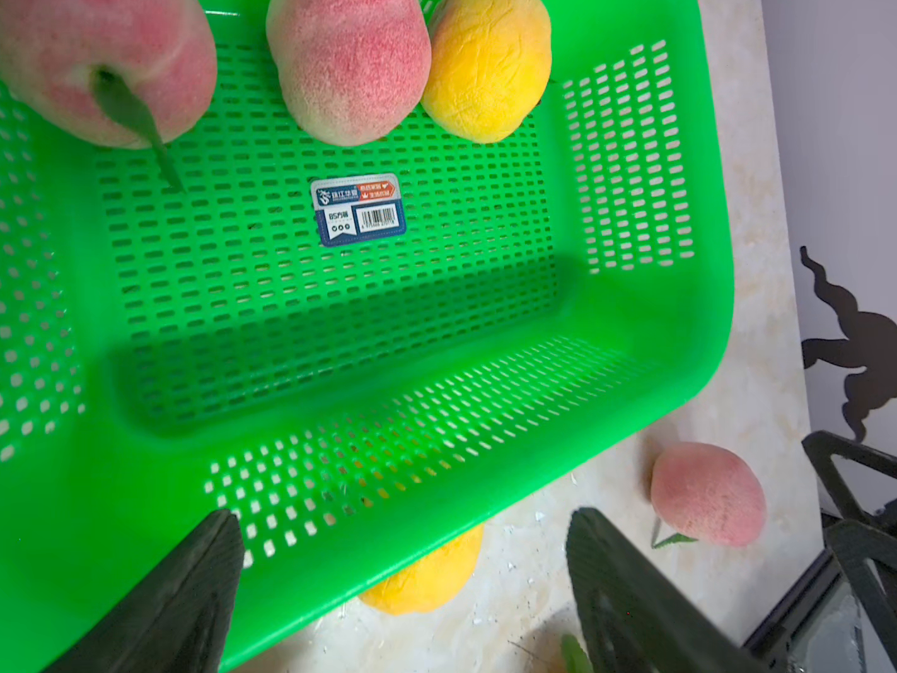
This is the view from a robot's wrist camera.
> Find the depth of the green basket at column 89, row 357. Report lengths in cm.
Roughly 17.2 centimeters
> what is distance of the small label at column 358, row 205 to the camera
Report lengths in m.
Roughly 0.238 meters
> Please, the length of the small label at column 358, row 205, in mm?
Roughly 53 millimeters
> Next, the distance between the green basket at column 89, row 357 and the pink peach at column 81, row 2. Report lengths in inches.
Roughly 4.7 inches
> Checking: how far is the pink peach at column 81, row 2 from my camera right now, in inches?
Roughly 4.9 inches
